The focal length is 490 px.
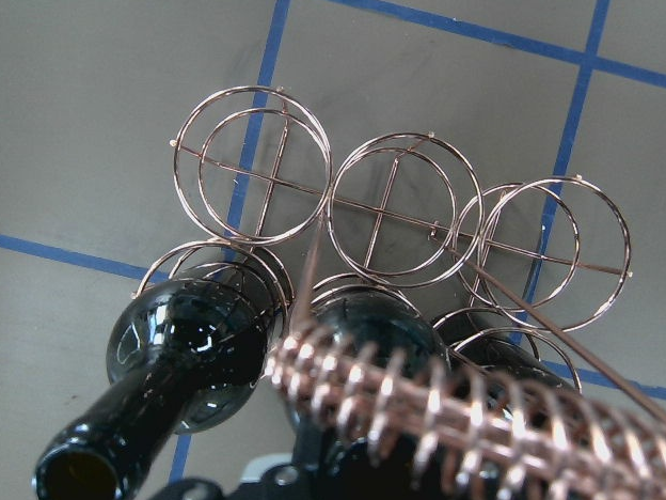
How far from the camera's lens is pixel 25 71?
0.369 metres

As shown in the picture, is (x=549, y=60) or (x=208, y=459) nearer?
(x=549, y=60)

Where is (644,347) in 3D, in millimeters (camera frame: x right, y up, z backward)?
(249, -78, -390)

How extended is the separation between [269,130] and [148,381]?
256 mm

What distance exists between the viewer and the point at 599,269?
1.255 feet

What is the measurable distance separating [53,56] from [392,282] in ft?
1.004

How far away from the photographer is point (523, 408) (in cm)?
14.7

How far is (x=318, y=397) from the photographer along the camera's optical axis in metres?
0.136

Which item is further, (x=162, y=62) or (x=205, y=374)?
(x=162, y=62)

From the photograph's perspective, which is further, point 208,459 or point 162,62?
point 208,459

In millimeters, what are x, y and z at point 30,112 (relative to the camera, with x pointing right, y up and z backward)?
(-228, 103, -372)

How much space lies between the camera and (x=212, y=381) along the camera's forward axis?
19.4cm

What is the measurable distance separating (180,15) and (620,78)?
335 mm

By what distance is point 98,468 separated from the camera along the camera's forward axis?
0.401ft

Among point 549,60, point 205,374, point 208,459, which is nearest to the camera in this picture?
point 205,374

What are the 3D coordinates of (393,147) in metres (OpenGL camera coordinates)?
(0.045, 0.077, -0.368)

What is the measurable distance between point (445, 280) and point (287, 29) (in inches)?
8.84

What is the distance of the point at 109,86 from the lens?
0.370 meters

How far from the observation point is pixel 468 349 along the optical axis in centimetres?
33.8

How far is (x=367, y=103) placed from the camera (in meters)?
0.371

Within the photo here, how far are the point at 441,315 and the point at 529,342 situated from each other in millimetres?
73

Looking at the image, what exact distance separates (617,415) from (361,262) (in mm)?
259

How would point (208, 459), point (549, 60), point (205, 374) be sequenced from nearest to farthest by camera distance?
point (205, 374) → point (549, 60) → point (208, 459)
